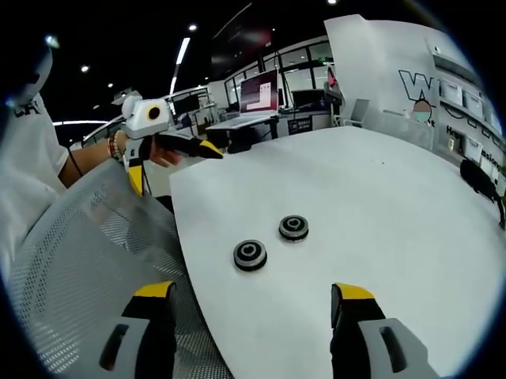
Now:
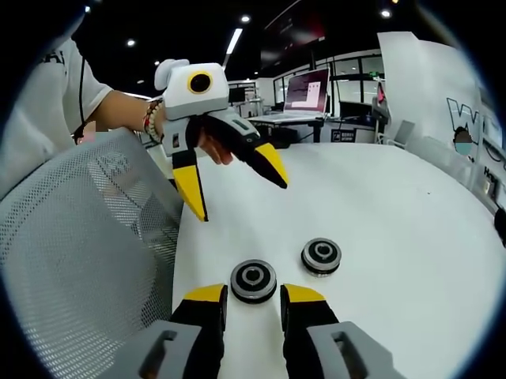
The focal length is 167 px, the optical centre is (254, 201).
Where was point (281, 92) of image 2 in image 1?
[233, 93]
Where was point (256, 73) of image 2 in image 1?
[207, 78]
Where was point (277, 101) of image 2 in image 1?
[230, 102]
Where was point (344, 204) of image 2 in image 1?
[305, 186]
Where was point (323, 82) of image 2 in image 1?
[273, 82]
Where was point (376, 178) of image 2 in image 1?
[332, 159]
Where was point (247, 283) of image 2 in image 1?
[246, 255]
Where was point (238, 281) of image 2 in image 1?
[239, 255]
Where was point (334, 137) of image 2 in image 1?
[291, 128]
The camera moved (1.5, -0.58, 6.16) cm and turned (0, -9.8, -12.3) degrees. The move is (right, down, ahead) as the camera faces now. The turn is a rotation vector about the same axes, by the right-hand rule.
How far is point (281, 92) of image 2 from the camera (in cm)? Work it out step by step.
Match in image 1: (233, 93)
Lens distortion: too large to triangulate
Depth by eye ≈ 414.3 cm
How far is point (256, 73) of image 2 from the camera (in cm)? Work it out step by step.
Match in image 1: (207, 78)
Lens distortion: too large to triangulate
Depth by eye ≈ 369.1 cm
